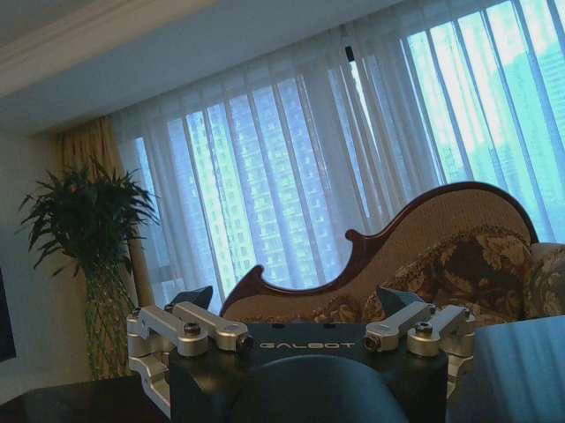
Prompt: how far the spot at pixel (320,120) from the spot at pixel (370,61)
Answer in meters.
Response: 0.53

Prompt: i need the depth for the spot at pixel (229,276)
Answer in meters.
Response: 2.62

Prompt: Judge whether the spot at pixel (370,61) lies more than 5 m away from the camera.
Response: no

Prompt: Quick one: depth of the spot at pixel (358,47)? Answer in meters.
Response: 2.43

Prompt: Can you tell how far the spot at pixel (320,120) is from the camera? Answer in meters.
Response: 2.47

